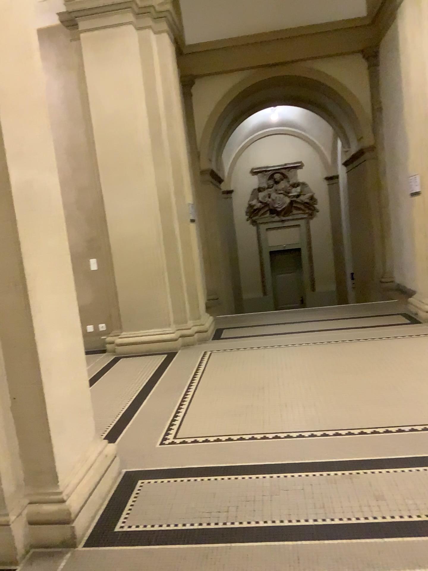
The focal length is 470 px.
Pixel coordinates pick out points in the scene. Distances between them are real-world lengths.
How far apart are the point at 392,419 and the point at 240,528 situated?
148 cm

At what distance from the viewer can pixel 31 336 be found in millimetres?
2273

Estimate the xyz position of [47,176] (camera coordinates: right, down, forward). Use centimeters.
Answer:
(-86, -53, 244)

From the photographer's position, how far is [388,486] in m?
2.47

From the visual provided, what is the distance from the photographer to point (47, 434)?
2.32 m

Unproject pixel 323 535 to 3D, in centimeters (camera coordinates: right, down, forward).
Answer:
(50, 117, 216)

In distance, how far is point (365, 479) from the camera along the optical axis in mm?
2564

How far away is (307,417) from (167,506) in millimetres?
1332

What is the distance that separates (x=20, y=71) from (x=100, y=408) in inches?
110

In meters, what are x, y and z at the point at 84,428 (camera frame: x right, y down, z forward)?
(-0.73, 0.85, 2.70)

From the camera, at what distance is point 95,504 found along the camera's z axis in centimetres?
249

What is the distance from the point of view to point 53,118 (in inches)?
104

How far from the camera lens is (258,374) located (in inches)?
181

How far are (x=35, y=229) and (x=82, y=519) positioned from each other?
4.77ft

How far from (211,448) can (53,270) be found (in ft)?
5.13

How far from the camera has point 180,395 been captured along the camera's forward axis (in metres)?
4.23

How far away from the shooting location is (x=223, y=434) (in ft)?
10.9

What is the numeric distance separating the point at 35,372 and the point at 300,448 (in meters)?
1.70
